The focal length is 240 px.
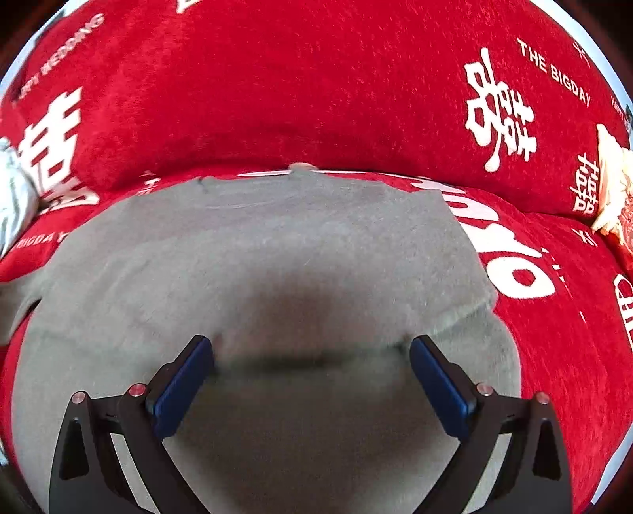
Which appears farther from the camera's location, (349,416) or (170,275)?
(170,275)

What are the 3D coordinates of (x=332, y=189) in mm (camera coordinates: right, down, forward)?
(24, -88, 253)

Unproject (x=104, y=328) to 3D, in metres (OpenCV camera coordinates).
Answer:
(-0.151, 0.042, 0.127)

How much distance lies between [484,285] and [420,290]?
49 mm

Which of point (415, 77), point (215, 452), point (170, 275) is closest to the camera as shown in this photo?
point (215, 452)

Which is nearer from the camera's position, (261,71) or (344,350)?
(344,350)

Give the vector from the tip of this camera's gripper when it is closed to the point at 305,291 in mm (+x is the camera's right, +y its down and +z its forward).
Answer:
(-4, -24, 21)

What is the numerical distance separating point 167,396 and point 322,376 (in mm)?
76

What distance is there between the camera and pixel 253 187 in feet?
0.884

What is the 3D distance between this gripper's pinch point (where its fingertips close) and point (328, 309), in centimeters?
2.0

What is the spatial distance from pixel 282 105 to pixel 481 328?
0.973 feet

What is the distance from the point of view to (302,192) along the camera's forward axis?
0.250 metres

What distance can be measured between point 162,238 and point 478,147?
41.7 cm

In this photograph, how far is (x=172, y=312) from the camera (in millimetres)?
143

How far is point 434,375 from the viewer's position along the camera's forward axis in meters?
0.083

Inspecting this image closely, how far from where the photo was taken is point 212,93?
0.736ft

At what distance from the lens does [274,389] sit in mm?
112

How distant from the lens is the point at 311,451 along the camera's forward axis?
0.092 meters

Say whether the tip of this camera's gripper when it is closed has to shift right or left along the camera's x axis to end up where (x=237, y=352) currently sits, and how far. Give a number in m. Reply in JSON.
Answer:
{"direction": "left", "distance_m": 0.041}

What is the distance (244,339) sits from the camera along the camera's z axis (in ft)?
0.427

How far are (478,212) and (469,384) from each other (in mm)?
293

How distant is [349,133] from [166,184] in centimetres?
27.9

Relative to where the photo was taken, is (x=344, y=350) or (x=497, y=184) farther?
(x=497, y=184)

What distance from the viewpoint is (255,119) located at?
251mm

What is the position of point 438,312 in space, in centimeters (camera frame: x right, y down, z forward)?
(7.6, 2.5, 12.9)

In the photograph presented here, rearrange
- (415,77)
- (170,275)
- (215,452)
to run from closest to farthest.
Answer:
1. (215,452)
2. (170,275)
3. (415,77)

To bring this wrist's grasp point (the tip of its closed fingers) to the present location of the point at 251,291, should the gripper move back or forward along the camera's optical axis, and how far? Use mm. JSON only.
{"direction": "forward", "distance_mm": 24}
